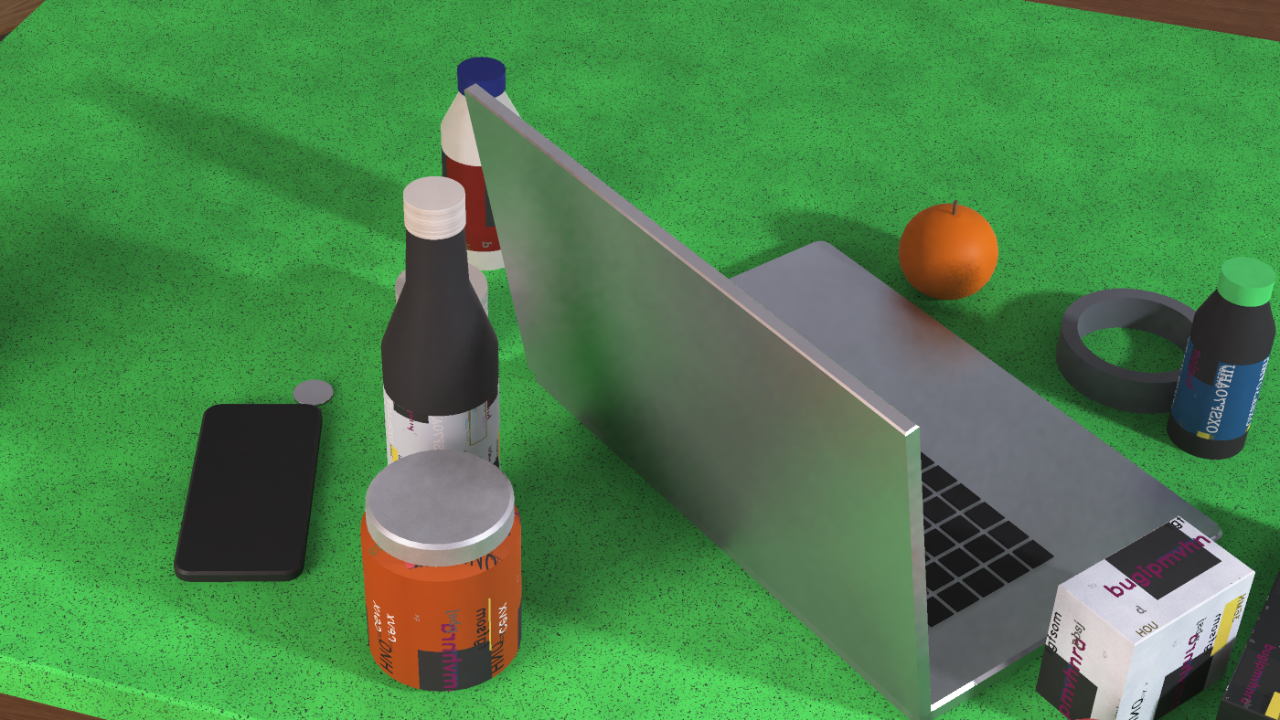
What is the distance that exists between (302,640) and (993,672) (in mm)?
360

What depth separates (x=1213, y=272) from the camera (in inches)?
53.80

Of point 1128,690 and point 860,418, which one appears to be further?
point 1128,690

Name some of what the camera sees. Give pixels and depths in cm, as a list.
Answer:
- phone (250, 493): 115.6 cm

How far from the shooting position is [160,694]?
104.8 centimetres

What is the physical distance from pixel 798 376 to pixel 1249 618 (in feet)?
1.10

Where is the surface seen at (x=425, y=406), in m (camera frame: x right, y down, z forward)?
(-0.109, 0.023, 1.045)

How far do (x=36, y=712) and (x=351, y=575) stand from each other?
35.74 inches

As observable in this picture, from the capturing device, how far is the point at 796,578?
3.527ft

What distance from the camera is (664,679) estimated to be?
1067 millimetres

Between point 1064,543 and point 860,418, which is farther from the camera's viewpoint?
point 1064,543

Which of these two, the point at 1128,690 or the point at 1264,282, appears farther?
the point at 1264,282

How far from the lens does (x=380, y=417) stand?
1.22 metres

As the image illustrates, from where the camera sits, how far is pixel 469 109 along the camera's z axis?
111.0 centimetres

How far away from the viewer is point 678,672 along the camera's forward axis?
1071 millimetres

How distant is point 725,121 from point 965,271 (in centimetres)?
27.1

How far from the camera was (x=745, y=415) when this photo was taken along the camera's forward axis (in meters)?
1.02

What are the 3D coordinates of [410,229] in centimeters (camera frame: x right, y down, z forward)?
(-11.2, -6.3, 100.2)
